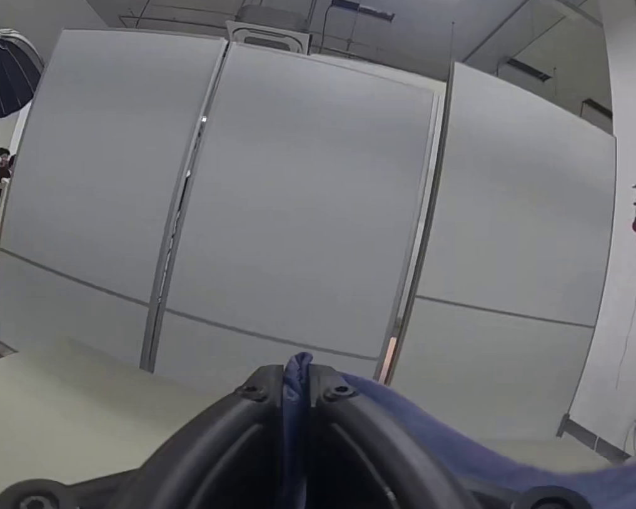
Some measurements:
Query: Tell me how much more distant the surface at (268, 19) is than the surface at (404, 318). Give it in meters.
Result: 2.22
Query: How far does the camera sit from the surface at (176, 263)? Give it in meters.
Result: 1.41
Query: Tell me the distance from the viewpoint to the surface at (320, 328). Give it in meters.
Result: 1.47
